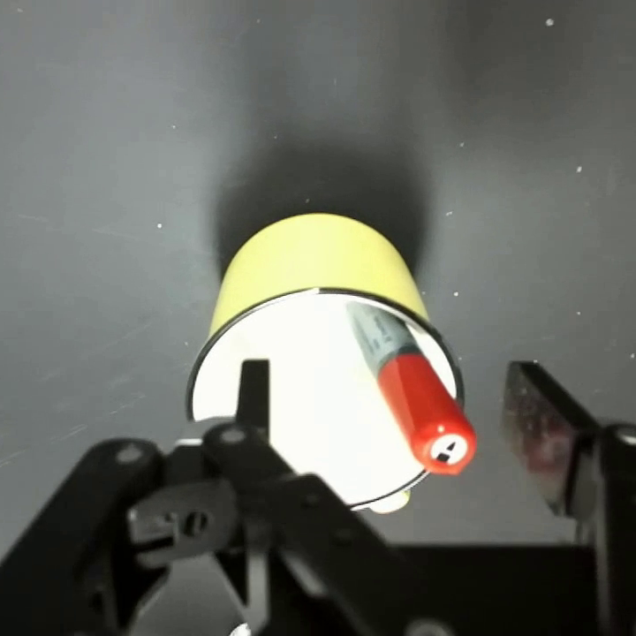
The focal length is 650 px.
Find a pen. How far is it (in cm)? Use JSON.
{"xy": [421, 402], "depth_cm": 17.5}
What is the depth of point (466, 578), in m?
0.089
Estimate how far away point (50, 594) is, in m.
0.083
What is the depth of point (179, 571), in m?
0.404
